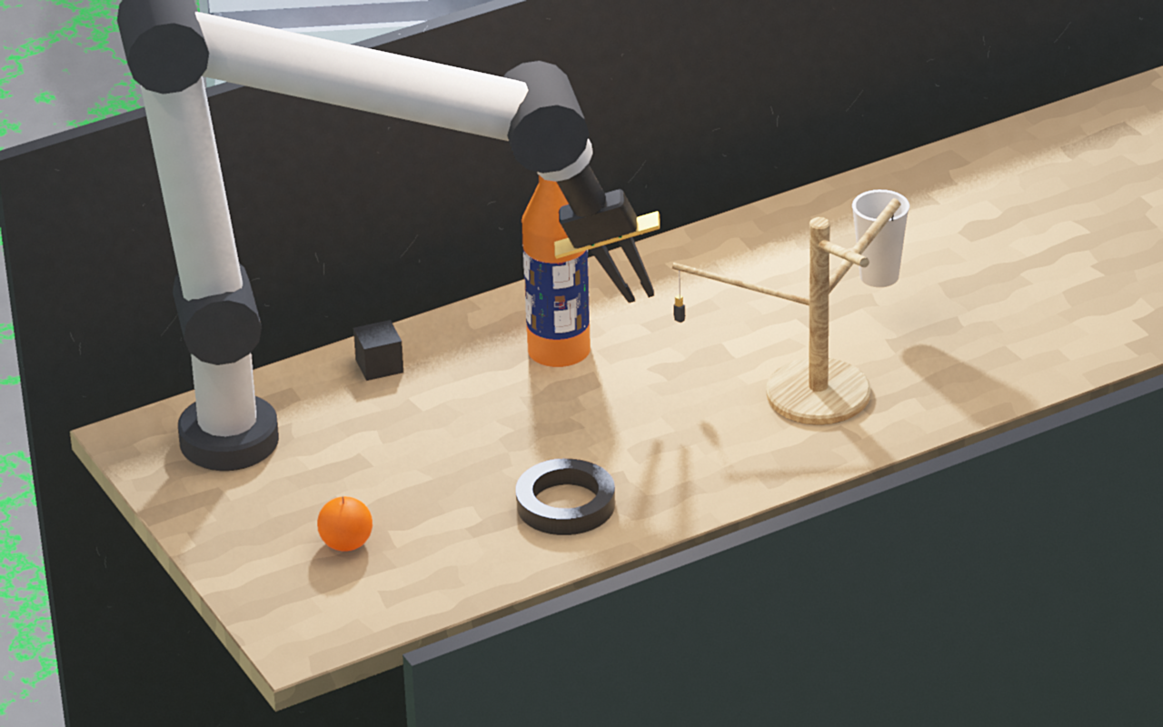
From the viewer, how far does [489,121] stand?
456.4cm

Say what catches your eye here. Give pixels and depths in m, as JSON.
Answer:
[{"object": "cup", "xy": [885, 241], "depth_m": 4.861}, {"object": "plug", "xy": [679, 309], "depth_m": 4.824}]

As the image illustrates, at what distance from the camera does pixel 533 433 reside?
189.52 inches

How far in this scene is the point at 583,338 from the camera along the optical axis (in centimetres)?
491.6

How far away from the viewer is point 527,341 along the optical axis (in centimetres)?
493.8

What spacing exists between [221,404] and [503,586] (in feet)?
1.361

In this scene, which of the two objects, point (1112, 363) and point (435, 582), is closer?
point (435, 582)

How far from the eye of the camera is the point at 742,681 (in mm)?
4235

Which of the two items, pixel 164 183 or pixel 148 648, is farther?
pixel 148 648

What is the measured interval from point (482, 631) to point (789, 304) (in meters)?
1.097

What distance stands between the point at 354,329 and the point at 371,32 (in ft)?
4.627

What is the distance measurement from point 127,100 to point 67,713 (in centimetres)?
200.9

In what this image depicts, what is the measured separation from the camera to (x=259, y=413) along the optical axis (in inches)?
189.01

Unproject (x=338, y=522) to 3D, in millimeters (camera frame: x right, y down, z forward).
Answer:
(-271, 177, 4606)

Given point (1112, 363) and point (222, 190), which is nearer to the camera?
point (222, 190)

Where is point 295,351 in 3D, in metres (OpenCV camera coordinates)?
(-0.353, -0.015, 5.096)

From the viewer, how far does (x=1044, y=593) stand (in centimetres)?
440.2

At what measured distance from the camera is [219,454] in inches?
187.10
